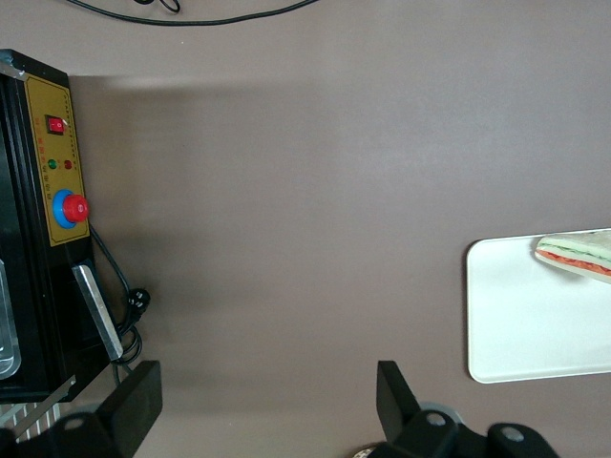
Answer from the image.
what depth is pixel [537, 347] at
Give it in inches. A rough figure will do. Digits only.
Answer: 25
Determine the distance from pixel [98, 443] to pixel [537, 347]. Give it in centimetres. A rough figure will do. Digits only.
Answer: 73
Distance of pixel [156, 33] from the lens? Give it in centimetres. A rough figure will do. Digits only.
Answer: 54
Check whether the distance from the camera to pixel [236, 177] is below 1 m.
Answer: Yep
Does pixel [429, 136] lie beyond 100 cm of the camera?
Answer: Nope
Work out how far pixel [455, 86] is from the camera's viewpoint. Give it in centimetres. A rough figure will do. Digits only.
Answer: 57
